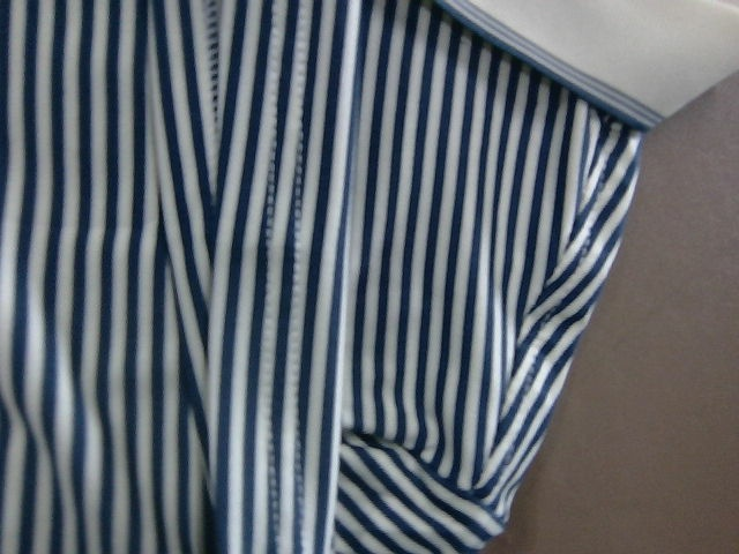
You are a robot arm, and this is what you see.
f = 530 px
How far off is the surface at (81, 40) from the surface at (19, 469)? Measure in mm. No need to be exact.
It's about 108 millimeters.

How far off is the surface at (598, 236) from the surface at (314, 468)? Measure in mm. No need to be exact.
It's about 102 millimeters.

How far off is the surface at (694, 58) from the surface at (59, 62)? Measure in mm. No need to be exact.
It's about 165 millimeters.

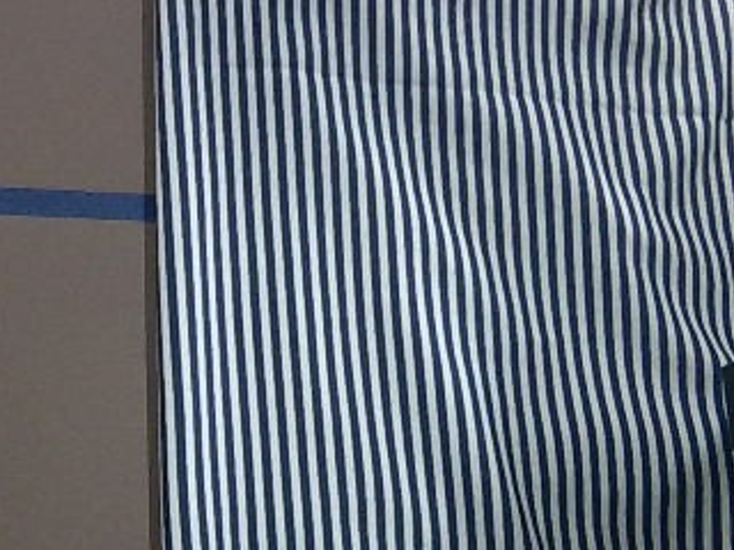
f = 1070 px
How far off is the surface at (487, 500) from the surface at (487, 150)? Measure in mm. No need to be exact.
It's about 129 millimeters.

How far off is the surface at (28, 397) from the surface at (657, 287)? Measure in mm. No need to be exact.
It's about 228 millimeters.

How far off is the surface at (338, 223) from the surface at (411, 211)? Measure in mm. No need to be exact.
It's about 27 millimeters.

